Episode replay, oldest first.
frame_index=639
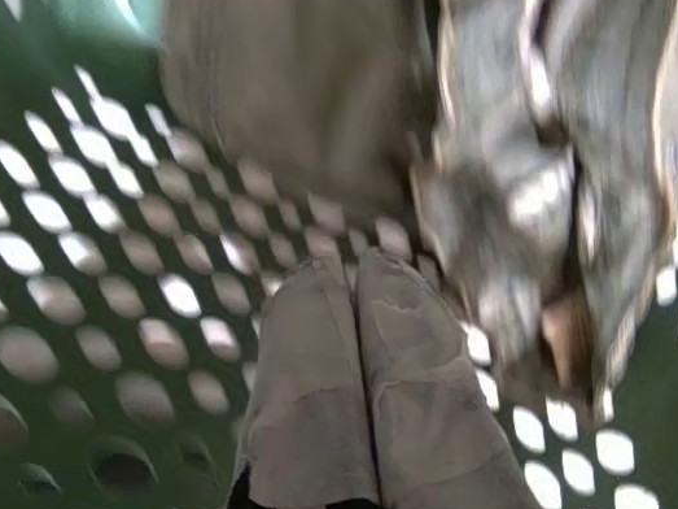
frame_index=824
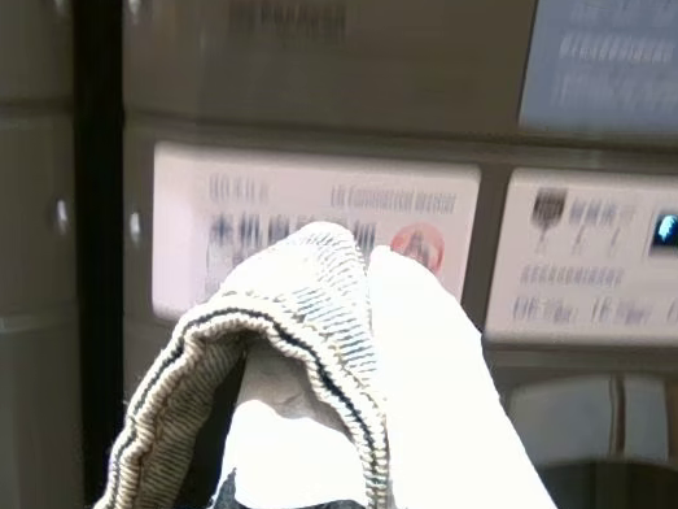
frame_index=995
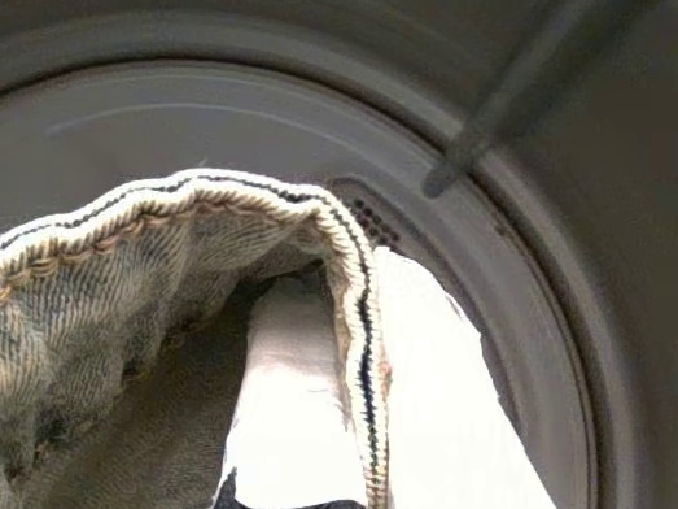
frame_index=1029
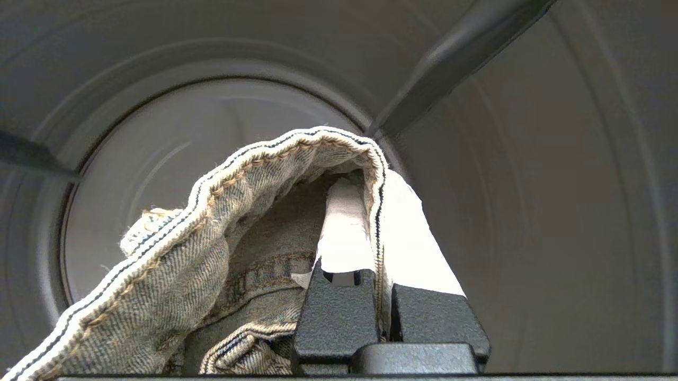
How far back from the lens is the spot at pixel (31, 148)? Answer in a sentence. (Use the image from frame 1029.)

The distance from the camera to the spot at pixel (31, 148) is 527 mm.

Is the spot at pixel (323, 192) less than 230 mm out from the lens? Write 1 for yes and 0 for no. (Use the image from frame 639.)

0

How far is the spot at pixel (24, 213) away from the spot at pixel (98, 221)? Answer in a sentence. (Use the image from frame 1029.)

The distance from the spot at pixel (24, 213) to the spot at pixel (98, 221) is 105 mm.

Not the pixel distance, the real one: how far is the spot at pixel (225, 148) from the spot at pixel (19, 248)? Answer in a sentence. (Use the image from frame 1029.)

The 3D distance between the spot at pixel (225, 148) and the spot at pixel (19, 248) comes to 357 mm.

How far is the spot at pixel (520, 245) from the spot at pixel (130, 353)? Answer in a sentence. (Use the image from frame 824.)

As the crow flies, the spot at pixel (520, 245) to the spot at pixel (130, 353) is 260 mm.

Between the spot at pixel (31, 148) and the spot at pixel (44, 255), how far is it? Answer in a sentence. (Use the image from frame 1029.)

The vector from the spot at pixel (44, 255) to the spot at pixel (31, 148) has a length of 184 mm.

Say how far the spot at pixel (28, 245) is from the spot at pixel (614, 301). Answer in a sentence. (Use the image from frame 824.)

Between the spot at pixel (28, 245) and the spot at pixel (614, 301), the distance is 374 mm.

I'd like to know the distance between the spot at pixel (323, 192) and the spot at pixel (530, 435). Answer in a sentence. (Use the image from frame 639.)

A string stretched from the spot at pixel (323, 192) to the spot at pixel (530, 435) would measure 151 mm.

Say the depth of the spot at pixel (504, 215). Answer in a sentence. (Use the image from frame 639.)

The camera is separated from the spot at pixel (504, 215) by 350 mm.

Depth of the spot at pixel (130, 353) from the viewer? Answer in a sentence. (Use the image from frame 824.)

The spot at pixel (130, 353) lies at roughly 544 mm from the camera.

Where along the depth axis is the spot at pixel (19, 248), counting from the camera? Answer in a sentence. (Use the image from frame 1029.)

The distance between the lens and the spot at pixel (19, 248) is 541 mm.

